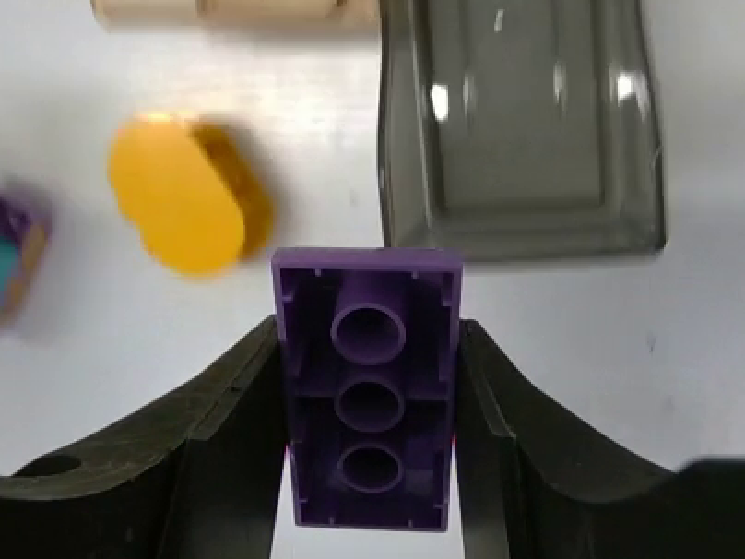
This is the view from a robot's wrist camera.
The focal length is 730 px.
For the purple end brick at 366,316 to end up at the yellow-orange lego at 196,205, does it shift right or left? Answer: Left.
Compared with the yellow-orange lego at 196,205, is the purple end brick at 366,316 closer to the camera or farther from it? Answer: Closer.
Which direction in the image, down or up, should the purple end brick at 366,316 be moved toward the yellow-orange lego at 196,205? Answer: Up.
